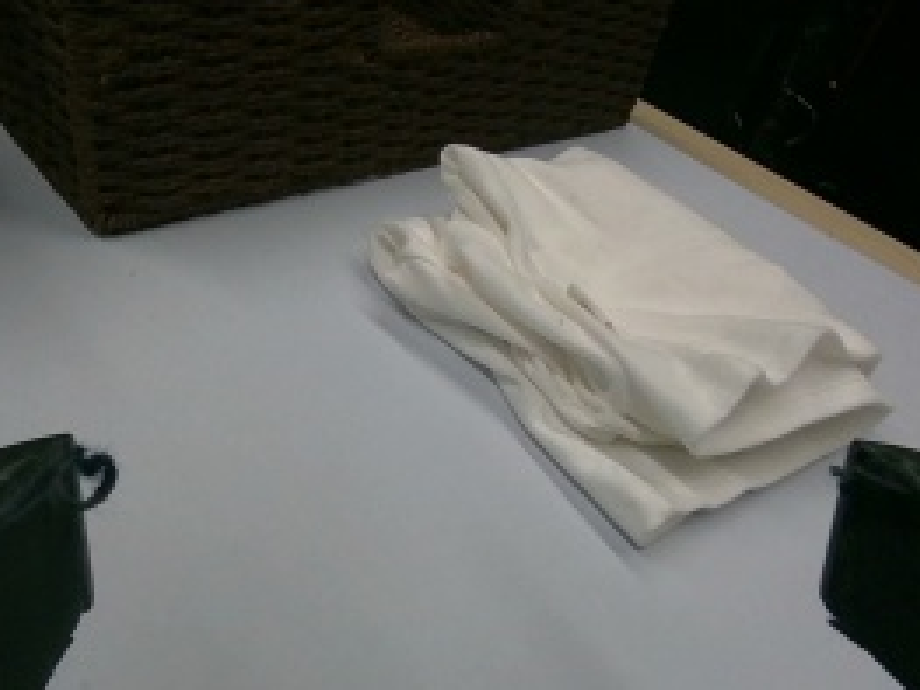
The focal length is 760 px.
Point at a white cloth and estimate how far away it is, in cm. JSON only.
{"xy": [676, 369], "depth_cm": 25.7}
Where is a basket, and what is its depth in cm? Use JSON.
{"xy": [187, 106], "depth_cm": 32.4}
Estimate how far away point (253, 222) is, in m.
0.367
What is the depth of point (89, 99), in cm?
29.8
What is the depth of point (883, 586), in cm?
7.6
